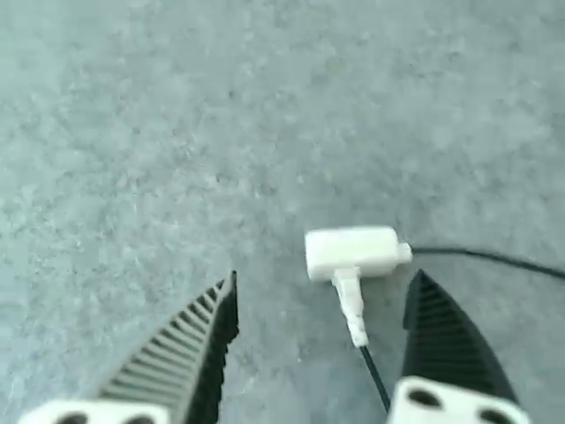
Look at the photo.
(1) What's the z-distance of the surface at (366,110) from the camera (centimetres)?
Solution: The estimated depth of the surface at (366,110) from the camera is 23.6 cm.
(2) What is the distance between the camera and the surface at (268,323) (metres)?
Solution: The range from the camera to the surface at (268,323) is 0.214 m.
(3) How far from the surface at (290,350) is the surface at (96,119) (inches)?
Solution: Measured in 3D, the distance from the surface at (96,119) to the surface at (290,350) is 7.2 in.
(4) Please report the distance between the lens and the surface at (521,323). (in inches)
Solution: The camera sees the surface at (521,323) at a depth of 8.0 in.
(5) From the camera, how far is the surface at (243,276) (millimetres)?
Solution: The camera sees the surface at (243,276) at a depth of 221 mm.
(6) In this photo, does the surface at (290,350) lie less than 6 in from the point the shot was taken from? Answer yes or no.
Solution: No
